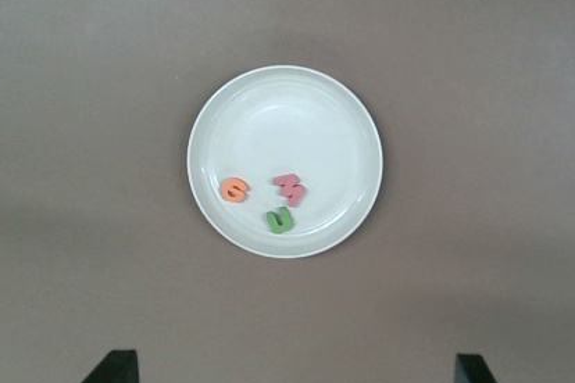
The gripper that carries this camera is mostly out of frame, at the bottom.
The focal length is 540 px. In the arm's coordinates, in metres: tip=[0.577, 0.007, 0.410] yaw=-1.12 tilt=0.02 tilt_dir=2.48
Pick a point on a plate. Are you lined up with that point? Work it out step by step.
Plate: at (279, 120)
Where the gripper would land: (329, 179)
Gap right in the picture ~ -0.051 m
Gap up in the picture ~ 0.062 m
Picture right, in the arm's axes = (cos(yaw), sin(yaw)) = (cos(-1.12), sin(-1.12)) = (0.436, -0.900)
Picture up, in the arm's axes = (-sin(yaw), cos(yaw)) = (0.900, 0.436)
Move = gap right * picture right + gap up * picture up = -0.051 * (0.436, -0.900) + 0.062 * (0.900, 0.436) = (0.034, 0.073) m
Target = tip + move = (0.577, 0.007) + (0.034, 0.073) = (0.611, 0.080) m
Length of the move = sqrt(0.034**2 + 0.073**2) = 0.081 m
Lined up (within 0.02 m)? 0.081 >= 0.02, so no
